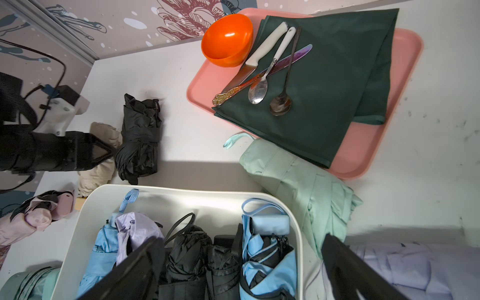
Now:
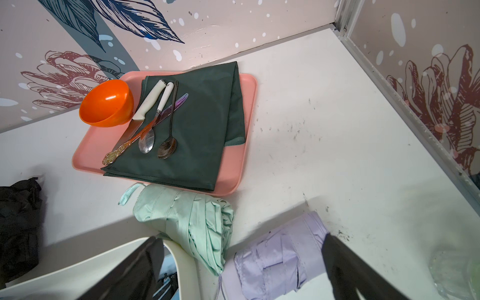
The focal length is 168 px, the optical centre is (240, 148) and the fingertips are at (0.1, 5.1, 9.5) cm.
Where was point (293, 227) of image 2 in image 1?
[449, 258]
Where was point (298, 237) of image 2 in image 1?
[459, 275]
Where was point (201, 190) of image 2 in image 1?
[313, 162]
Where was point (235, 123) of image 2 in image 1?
[375, 96]
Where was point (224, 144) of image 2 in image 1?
[353, 119]
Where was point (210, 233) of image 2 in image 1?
[333, 217]
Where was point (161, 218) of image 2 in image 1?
[274, 178]
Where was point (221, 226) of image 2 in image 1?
[348, 216]
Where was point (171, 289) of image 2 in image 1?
[278, 251]
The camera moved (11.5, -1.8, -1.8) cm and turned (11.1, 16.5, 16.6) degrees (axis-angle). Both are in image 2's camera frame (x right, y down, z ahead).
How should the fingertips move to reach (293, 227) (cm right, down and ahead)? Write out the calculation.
In image 1: (449, 258)
Lens distortion: small
Corrected for the turn = (449, 258) rotated by (-11.1, -16.5, -16.6) degrees = (390, 221)
Shift in x = 390 - 293 = 97 px
Pixels from centre = 390 - 240 = 150 px
Depth = (focal length * move right - pixels from centre * move ahead) / shift = (168 * 11.5 - 150 * (-1.8)) / 97 = (1932 - (-270)) / 97 = 2202 / 97 = 22.7 cm
Right of the camera: about 7.1 cm
Down from the camera: about 10.0 cm
From the fingertips = (right, down, depth) - fingertips = (7.1, 10.0, 22.7) - (0.1, 5.1, 9.5) = (7.0, 4.9, 13.2) cm
Would closing now pinch that exact spot? no
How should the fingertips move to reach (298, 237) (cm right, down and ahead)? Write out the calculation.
In image 1: (459, 275)
Lens distortion: small
Corrected for the turn = (459, 275) rotated by (-11.1, -16.5, -16.6) degrees = (401, 231)
Shift in x = 401 - 298 = 103 px
Pixels from centre = 401 - 240 = 161 px
Depth = (focal length * move right - pixels from centre * move ahead) / shift = (168 * 11.5 - 161 * (-1.8)) / 103 = (1932 - (-289.8)) / 103 = 2221.8 / 103 = 21.6 cm
Right of the camera: about 7.4 cm
Down from the camera: about 10.7 cm
From the fingertips = (right, down, depth) - fingertips = (7.4, 10.7, 21.6) - (0.1, 5.1, 9.5) = (7.3, 5.6, 12.1) cm
Would closing now pinch that exact spot? no
